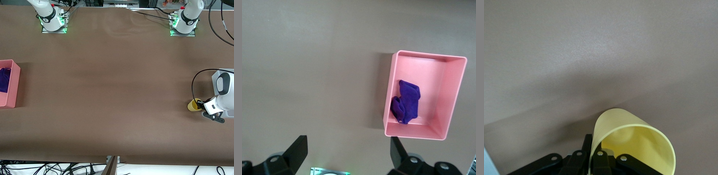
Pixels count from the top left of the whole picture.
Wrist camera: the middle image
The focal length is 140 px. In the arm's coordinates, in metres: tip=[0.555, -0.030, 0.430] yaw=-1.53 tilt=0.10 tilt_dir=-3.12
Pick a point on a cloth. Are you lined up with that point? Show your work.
Cloth: at (407, 102)
Where the gripper would land: (356, 80)
Offset right in the picture ~ 0.200 m
Offset up in the picture ~ -0.082 m
Picture right, in the arm's axes = (cos(yaw), sin(yaw)) = (cos(-1.53), sin(-1.53)) = (0.041, -0.999)
Picture up, in the arm's axes = (-sin(yaw), cos(yaw)) = (0.999, 0.041)
Move = offset right * picture right + offset up * picture up = 0.200 * (0.041, -0.999) + (-0.082) * (0.999, 0.041) = (-0.074, -0.203) m
Target = tip + move = (0.555, -0.030) + (-0.074, -0.203) = (0.481, -0.233) m
Distance to move = sqrt((-0.074)**2 + (-0.203)**2) = 0.216 m
Lined up (within 0.02 m)? 0.216 >= 0.02, so no
